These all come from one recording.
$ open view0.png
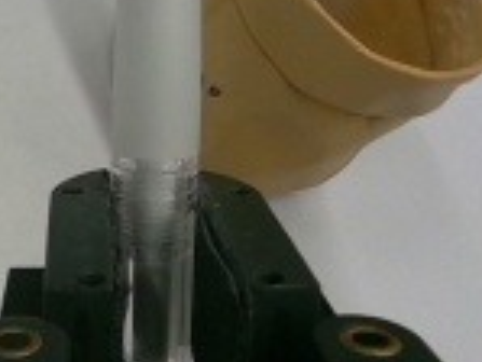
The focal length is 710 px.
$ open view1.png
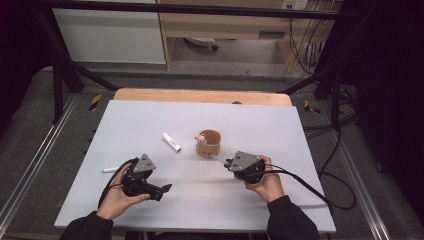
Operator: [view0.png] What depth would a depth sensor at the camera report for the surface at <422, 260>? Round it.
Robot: About 26 centimetres
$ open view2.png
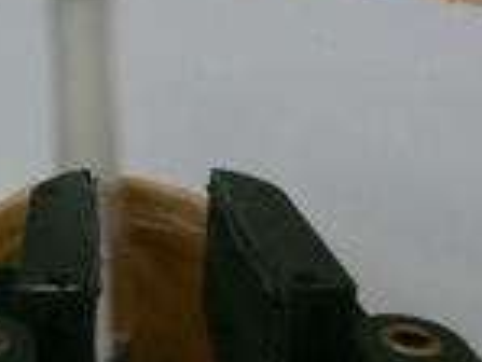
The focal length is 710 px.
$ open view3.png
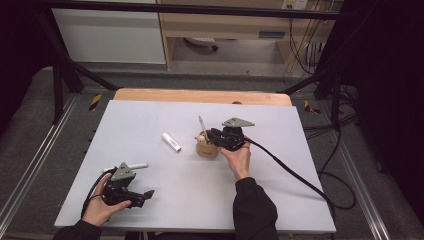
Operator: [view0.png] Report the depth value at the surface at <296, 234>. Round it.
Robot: About 23 centimetres
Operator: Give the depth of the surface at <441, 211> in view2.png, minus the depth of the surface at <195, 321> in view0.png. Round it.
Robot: 14 centimetres
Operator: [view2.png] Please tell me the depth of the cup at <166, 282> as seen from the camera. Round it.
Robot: About 13 centimetres
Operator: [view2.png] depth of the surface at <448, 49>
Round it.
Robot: About 29 centimetres
